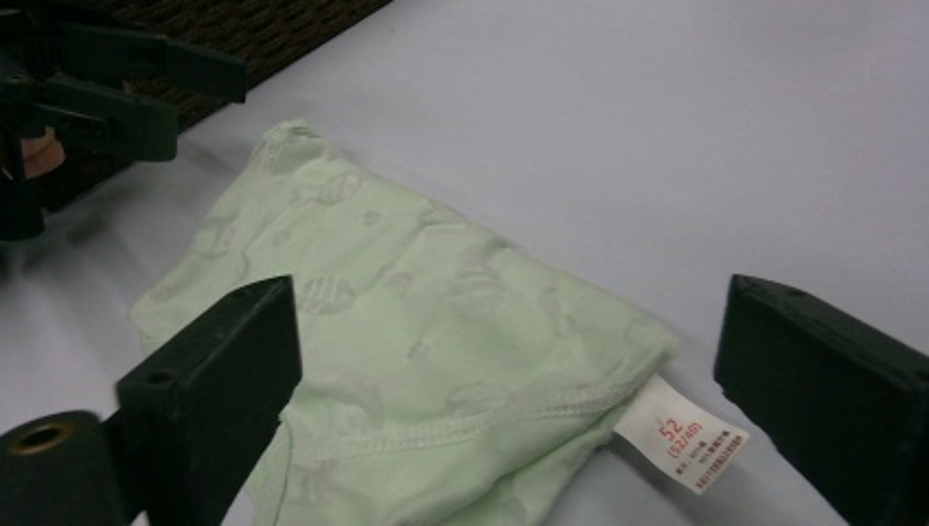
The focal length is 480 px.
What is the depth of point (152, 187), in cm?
28.9
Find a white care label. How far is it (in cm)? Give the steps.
Pixel: (689, 443)
Edge pixels: (659, 466), (698, 408)
Size in pixels = √((698 - 659)² + (466 - 408)²) = 70 px
Actual size ≈ 1.9 cm
Depth = focal length × actual size / size in pixels = 480 × 1.9 / 70 = 13.0 cm
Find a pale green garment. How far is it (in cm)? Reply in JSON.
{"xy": [478, 360], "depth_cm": 15.7}
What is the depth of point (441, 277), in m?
0.180
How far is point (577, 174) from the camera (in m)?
0.207
